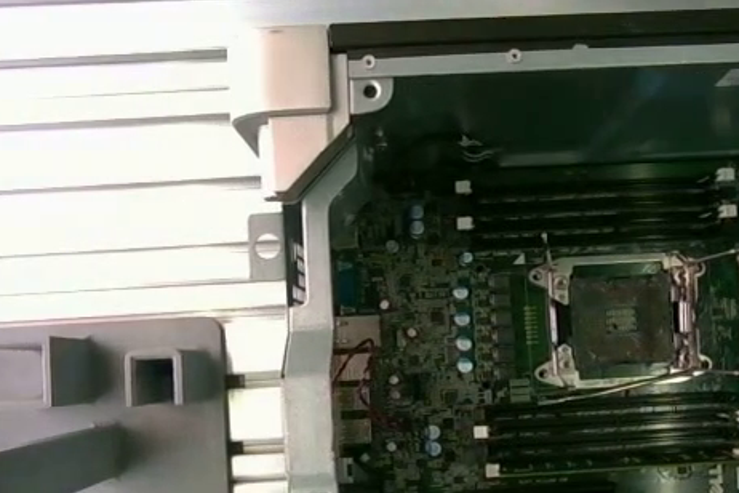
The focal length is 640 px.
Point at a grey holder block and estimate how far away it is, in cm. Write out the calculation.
Location: (66, 357)
Endpoints: (39, 343), (43, 407)
Apparent size = sqrt((43 - 39)^2 + (407 - 343)^2) = 64 px
Actual size ≈ 3.4 cm
Distance from the camera = focal length * actual size / apparent size = 640 * 3.4 / 64 = 34.0 cm
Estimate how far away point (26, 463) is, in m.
0.28
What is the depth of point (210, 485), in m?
0.37
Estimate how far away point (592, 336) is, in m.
0.36
